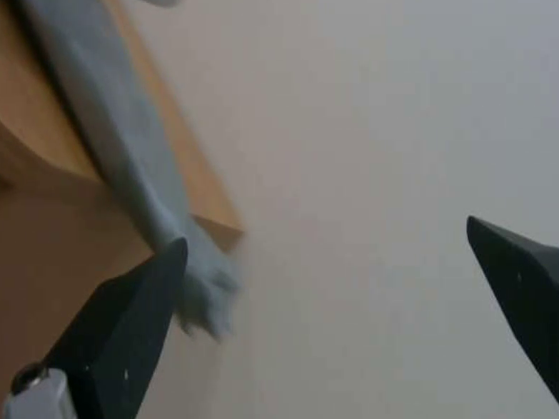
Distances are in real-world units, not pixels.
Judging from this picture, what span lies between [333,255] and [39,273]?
0.316 metres

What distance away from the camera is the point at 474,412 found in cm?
38.5

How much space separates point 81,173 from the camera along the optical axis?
140 millimetres

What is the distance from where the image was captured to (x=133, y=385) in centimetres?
8.6

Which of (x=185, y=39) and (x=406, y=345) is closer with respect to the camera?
(x=406, y=345)

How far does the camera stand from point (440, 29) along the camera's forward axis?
428 mm

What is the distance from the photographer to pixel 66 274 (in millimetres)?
175

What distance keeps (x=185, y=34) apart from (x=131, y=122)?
367 millimetres

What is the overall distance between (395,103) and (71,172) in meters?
0.381

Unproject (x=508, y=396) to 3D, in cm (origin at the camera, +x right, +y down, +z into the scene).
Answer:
(26.3, 16.1, 38.0)

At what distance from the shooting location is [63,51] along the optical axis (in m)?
0.147

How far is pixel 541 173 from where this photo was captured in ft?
1.294

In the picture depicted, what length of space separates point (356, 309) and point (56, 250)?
12.93 inches

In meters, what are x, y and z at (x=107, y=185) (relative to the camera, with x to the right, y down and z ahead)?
(-0.073, -0.008, 0.151)

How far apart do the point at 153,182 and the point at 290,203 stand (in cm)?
30.1

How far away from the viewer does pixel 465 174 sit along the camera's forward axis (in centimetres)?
40.8

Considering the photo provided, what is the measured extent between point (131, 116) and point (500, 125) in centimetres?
42.2

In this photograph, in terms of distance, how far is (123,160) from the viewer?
14.4 centimetres

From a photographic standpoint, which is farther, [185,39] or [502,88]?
[185,39]

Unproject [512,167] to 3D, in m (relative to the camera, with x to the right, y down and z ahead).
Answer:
(0.282, -0.038, 0.401)
